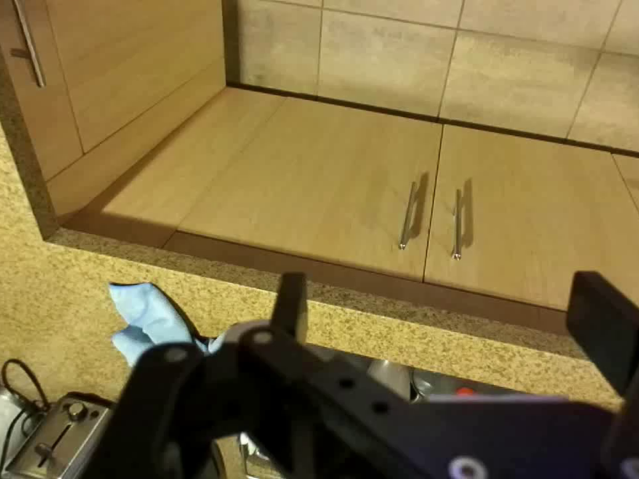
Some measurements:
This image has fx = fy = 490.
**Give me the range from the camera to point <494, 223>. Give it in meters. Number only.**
0.903

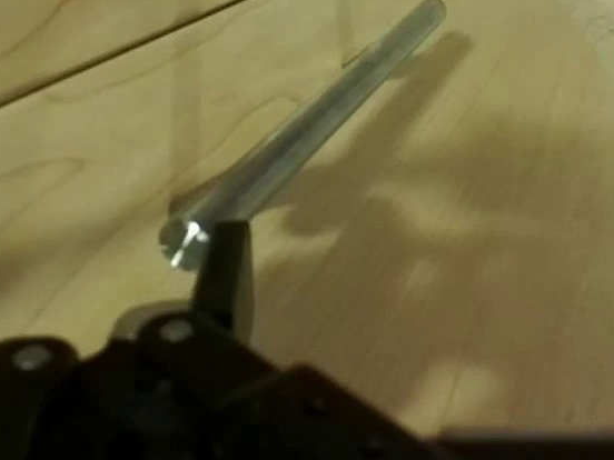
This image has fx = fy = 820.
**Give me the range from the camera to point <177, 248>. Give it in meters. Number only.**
0.160

